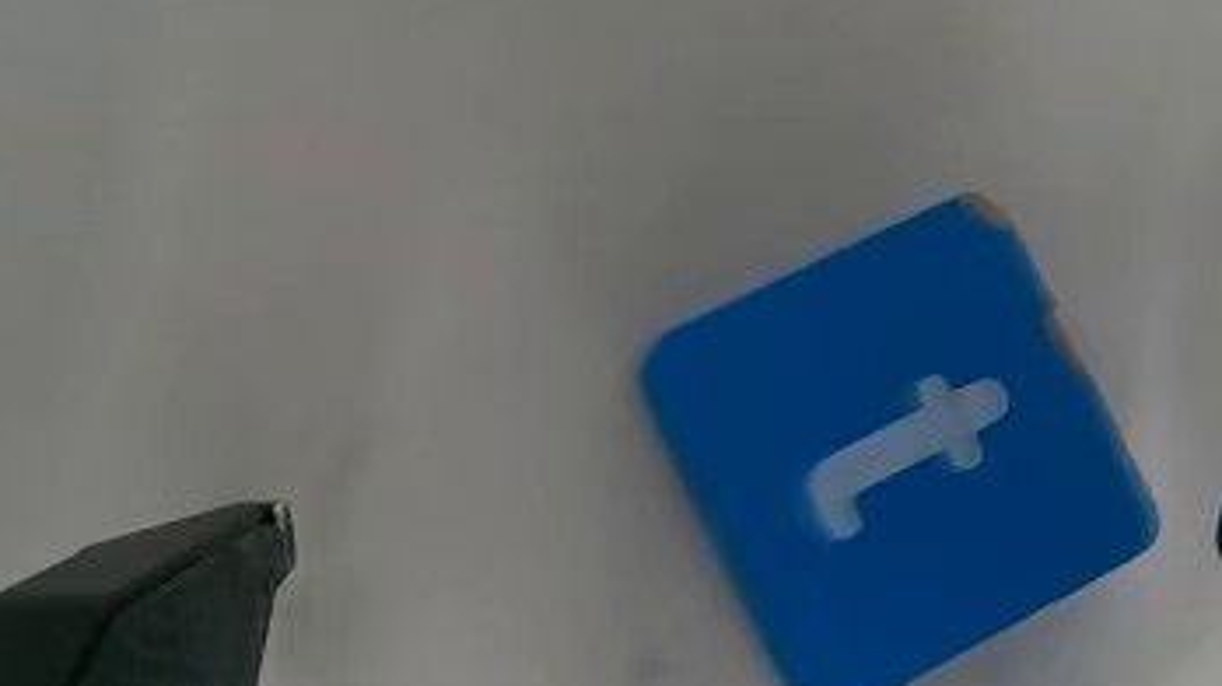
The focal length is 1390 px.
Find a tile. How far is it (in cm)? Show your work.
Location: (898, 449)
Opposite edges: (808, 271), (989, 634)
Size in pixels = √((989 − 808)² + (634 − 271)²) = 406 px
True size ≈ 3.1 cm
Distance = focal length × true size ÷ size in pixels = 1390 × 3.1 ÷ 406 = 10.6 cm
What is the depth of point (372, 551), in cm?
11.1
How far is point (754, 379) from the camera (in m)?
0.106
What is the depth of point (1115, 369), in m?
0.122
